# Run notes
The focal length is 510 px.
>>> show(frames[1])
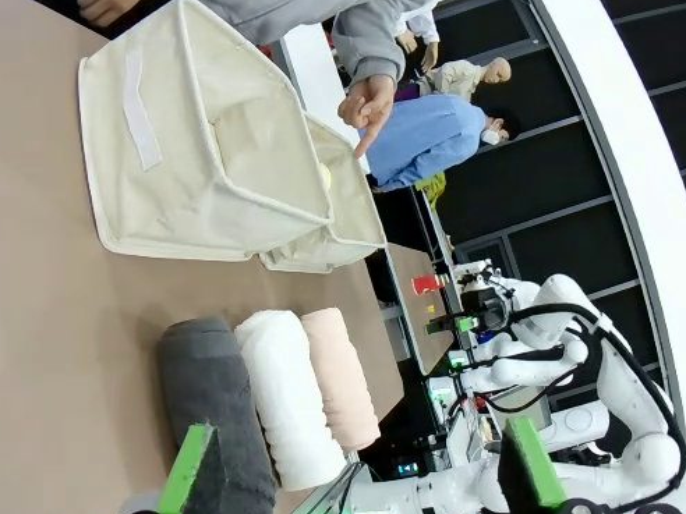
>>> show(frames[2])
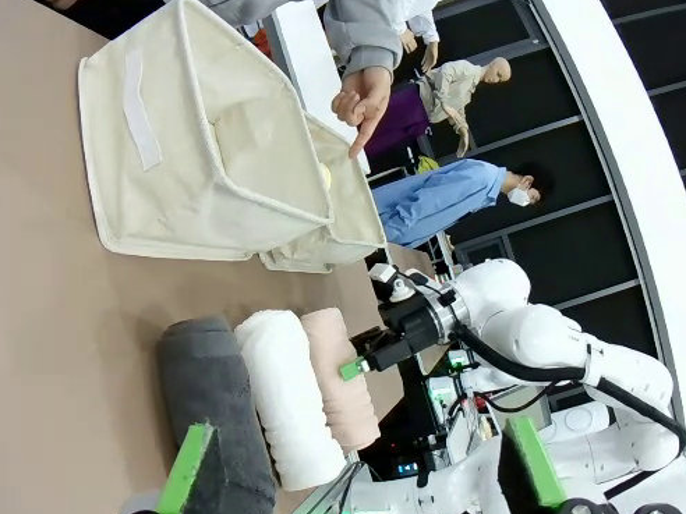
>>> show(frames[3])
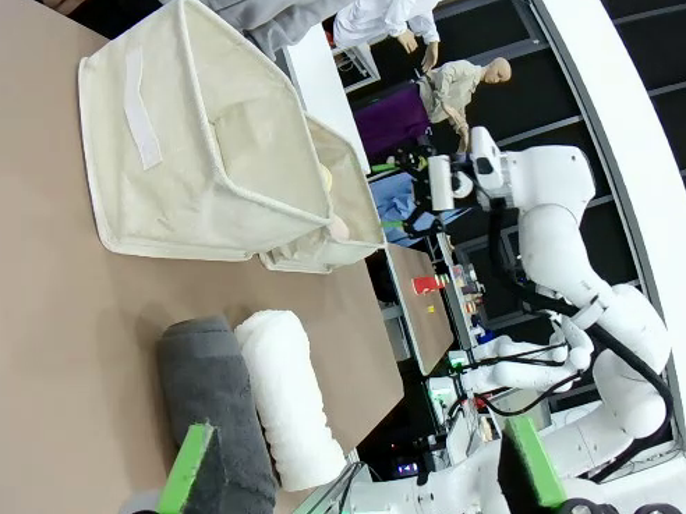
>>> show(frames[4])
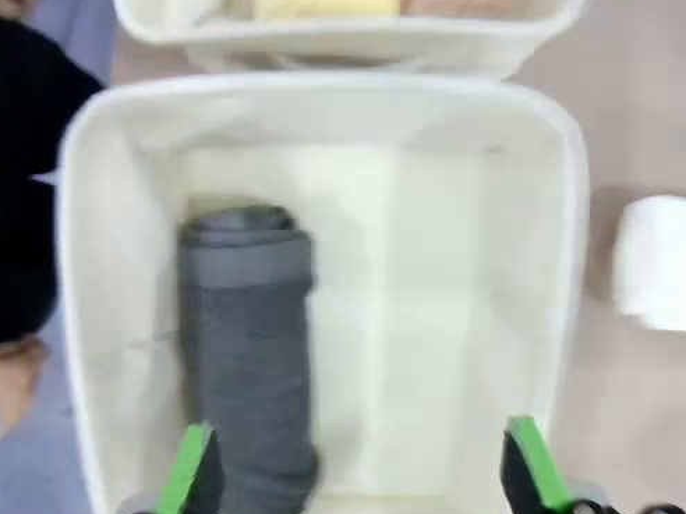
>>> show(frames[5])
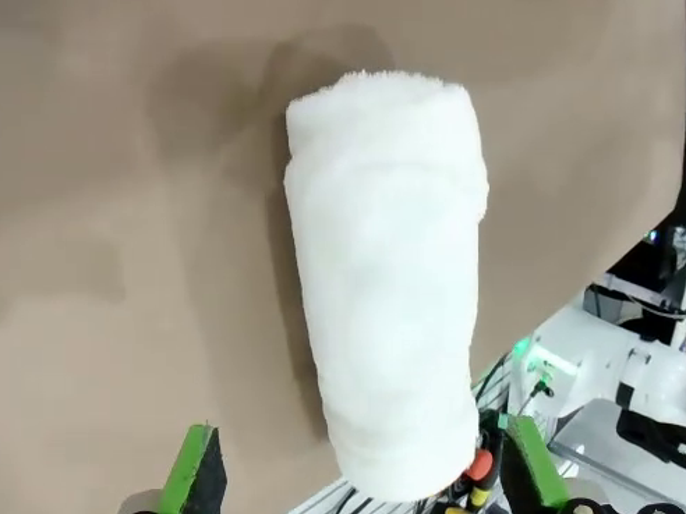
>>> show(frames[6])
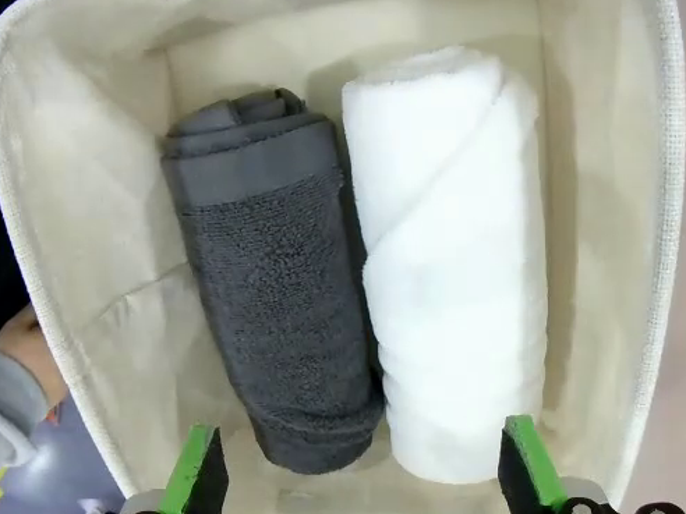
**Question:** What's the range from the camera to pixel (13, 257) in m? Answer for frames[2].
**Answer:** Roughly 0.32 m from the viewpoint.

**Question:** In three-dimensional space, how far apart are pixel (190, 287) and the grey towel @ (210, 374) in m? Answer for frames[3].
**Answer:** 0.15 m or so.

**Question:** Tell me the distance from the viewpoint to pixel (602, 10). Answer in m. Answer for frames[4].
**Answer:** Looks like 0.30 m.

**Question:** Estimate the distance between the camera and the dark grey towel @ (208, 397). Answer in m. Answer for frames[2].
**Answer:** 0.40 m.

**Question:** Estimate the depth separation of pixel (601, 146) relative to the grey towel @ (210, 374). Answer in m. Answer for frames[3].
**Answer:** Roughly 3.70 m farther from the camera.

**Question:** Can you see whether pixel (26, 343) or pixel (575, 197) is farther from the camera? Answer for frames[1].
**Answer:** Pixel (575, 197) is more distant.

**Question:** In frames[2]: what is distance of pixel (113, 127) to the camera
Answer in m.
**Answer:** Around 0.42 m.

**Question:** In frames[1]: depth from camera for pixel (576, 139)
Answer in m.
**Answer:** It's roughly 4.24 m from the lens.

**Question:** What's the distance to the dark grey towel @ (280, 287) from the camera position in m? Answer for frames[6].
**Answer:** I'd say 0.22 m.

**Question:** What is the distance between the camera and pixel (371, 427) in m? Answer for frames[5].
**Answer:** Maybe 0.23 m.

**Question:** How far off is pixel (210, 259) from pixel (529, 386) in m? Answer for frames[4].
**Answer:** Just about 0.18 m.

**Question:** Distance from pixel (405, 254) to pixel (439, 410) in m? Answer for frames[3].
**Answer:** My estimate is 0.73 m.

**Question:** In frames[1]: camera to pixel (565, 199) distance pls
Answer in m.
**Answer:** I'd say 4.28 m.

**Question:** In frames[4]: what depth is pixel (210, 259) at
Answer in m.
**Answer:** Close to 0.27 m.

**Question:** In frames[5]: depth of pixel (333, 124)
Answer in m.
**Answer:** 0.19 m.

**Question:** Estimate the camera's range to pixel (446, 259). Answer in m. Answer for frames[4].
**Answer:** Maybe 0.33 m.

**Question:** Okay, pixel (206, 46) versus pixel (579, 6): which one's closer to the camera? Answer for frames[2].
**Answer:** Should be pixel (206, 46).

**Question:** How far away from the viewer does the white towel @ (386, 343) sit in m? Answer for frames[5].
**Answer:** 0.21 m from the camera.

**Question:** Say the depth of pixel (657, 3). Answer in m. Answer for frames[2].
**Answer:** It's about 3.74 m away.

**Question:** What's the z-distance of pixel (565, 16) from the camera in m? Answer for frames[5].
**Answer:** Looks like 0.35 m.

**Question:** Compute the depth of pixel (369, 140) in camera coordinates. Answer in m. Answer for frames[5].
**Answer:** About 0.18 m from the camera.

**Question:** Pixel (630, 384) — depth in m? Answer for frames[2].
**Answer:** Approximately 0.66 m.

